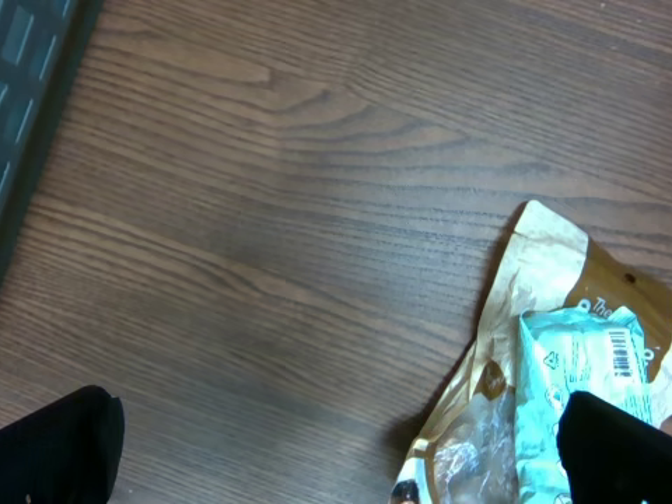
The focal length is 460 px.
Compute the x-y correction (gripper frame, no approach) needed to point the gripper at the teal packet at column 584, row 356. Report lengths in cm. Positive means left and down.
[-13.3, 8.1]
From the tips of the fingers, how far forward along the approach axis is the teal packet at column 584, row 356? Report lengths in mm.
119
